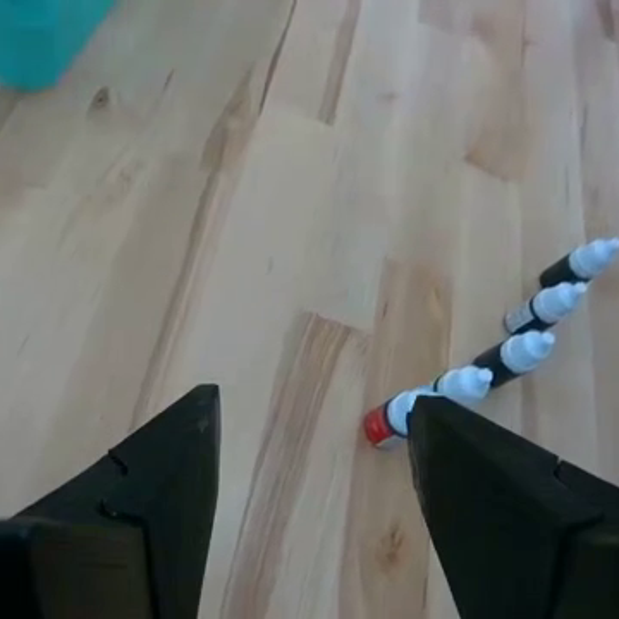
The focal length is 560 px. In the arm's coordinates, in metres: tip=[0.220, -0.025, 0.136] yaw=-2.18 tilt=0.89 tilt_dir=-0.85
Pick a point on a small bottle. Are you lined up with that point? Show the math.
Small bottle: at (552, 303)
Spot straight below the gripper: (198, 520)
Error right in the image: about 0.164 m
Error up in the image: about 0.104 m
Image right, in the arm's axes = (cos(yaw), sin(yaw)) = (cos(-2.18), sin(-2.18)) = (-0.572, -0.820)
Image up, in the arm's axes = (-sin(yaw), cos(yaw)) = (0.820, -0.572)
Move = error right * image right + error up * image up = 0.164 * (-0.572, -0.820) + 0.104 * (0.820, -0.572) = (-0.009, -0.194) m
Goal = tip + move = (0.220, -0.025) + (-0.009, -0.194) = (0.211, -0.219) m
Length of the move = sqrt((-0.009)^2 + (-0.194)^2) = 0.194 m
Lined up (within 0.02 m)? 0.194 >= 0.02, so no
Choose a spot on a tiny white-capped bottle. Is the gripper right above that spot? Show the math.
Tiny white-capped bottle: at (511, 360)
Spot straight below the gripper: (198, 520)
Error right in the image: about 0.138 m
Error up in the image: about 0.072 m
Image right, in the arm's axes = (cos(yaw), sin(yaw)) = (cos(-2.18), sin(-2.18)) = (-0.572, -0.820)
Image up, in the arm's axes = (-sin(yaw), cos(yaw)) = (0.820, -0.572)
Move = error right * image right + error up * image up = 0.138 * (-0.572, -0.820) + 0.072 * (0.820, -0.572) = (-0.020, -0.154) m
Goal = tip + move = (0.220, -0.025) + (-0.020, -0.154) = (0.200, -0.179) m
Length of the move = sqrt((-0.020)^2 + (-0.154)^2) = 0.155 m
Lined up (within 0.02 m)? 0.155 >= 0.02, so no
